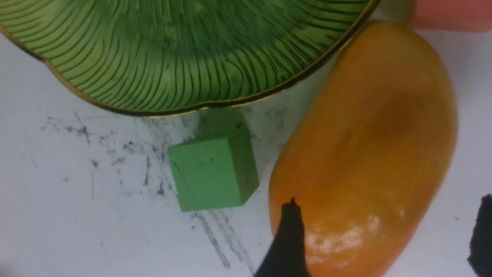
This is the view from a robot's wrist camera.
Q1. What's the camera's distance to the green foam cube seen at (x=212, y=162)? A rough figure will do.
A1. It's 7 inches away.

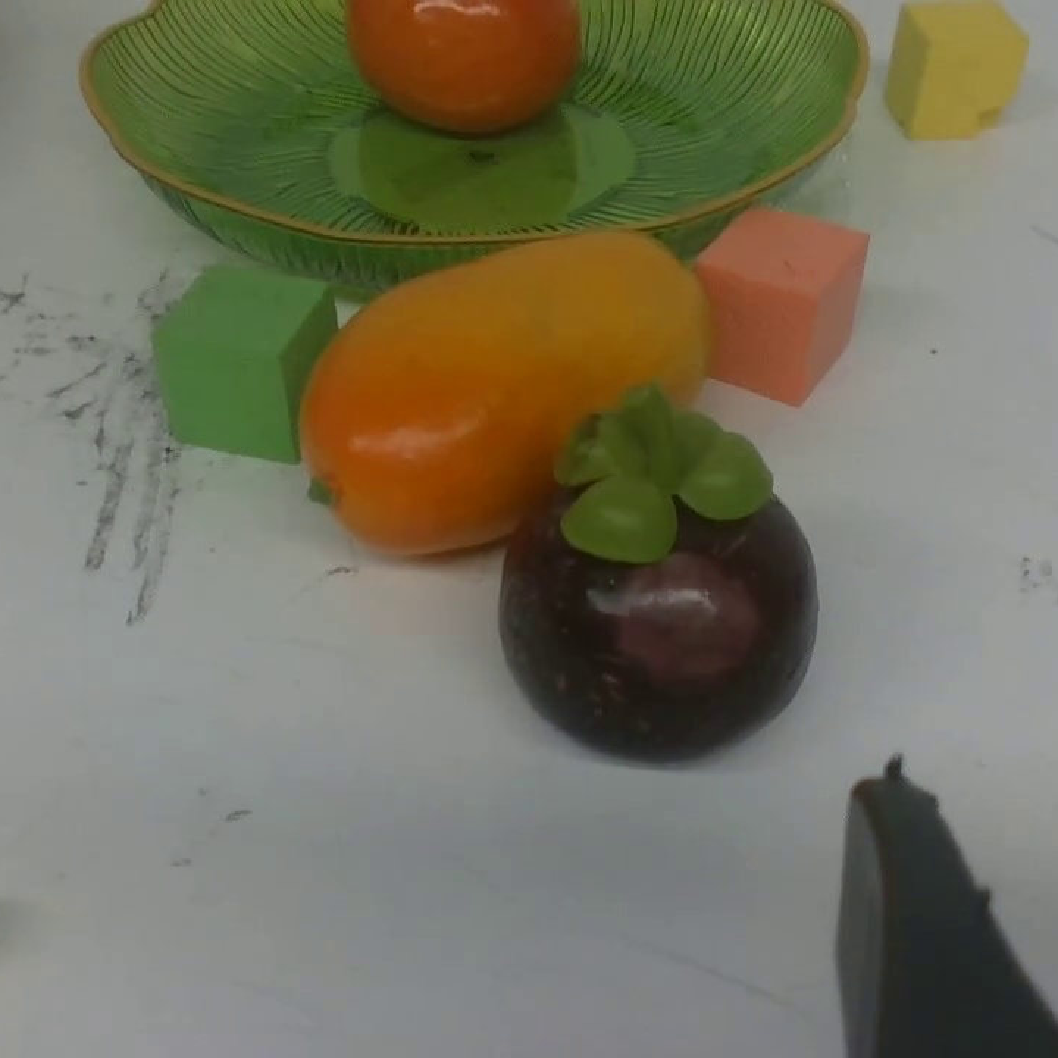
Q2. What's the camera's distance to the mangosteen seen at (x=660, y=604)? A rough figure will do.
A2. It's 9 inches away.

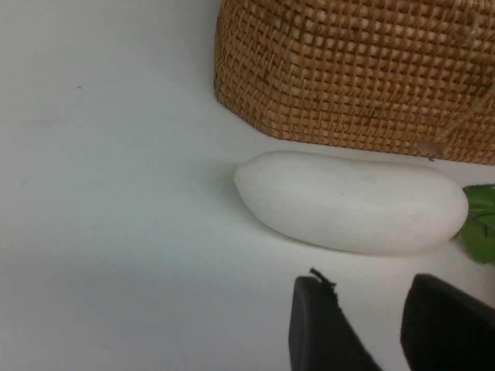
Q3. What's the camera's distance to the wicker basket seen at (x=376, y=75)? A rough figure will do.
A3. It's 12 inches away.

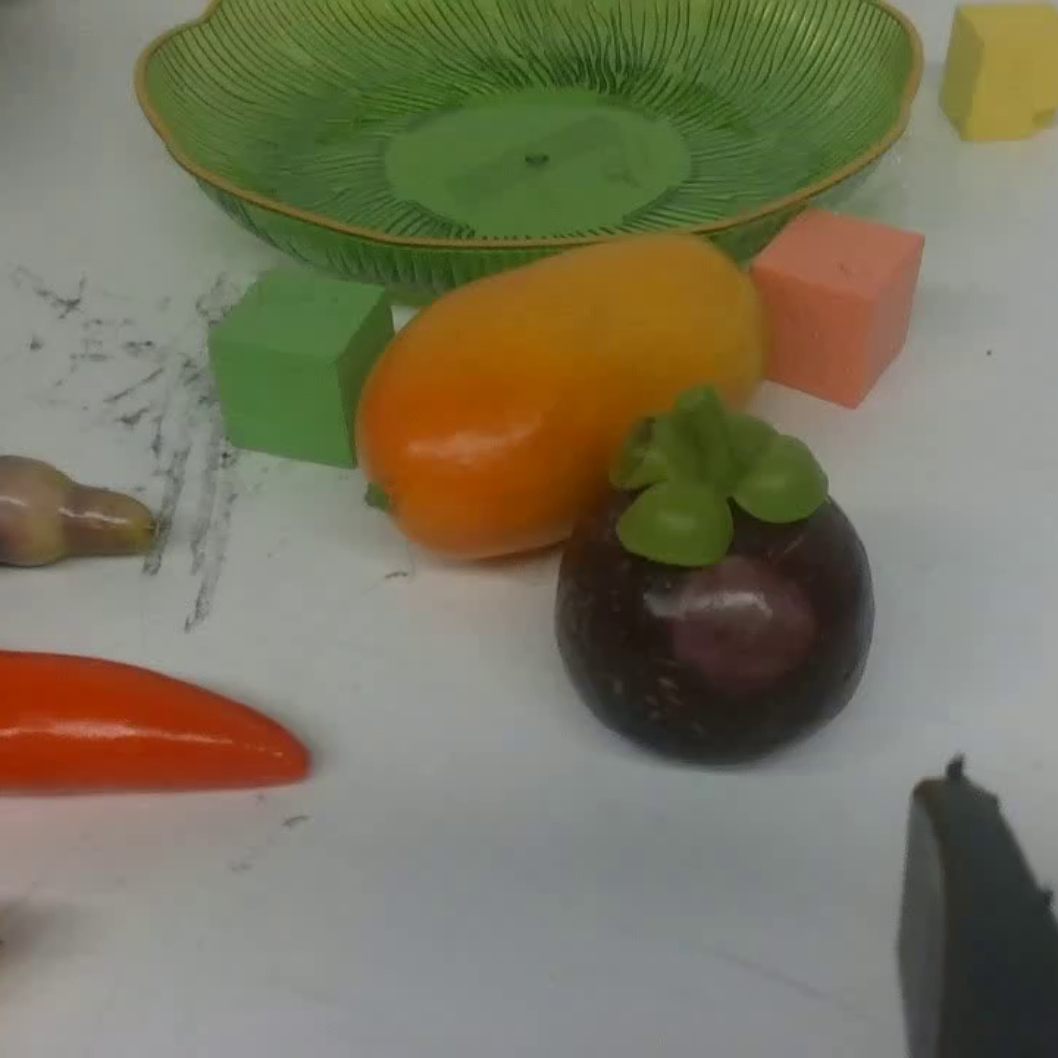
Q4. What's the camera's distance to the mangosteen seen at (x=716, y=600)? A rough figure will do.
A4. It's 9 inches away.

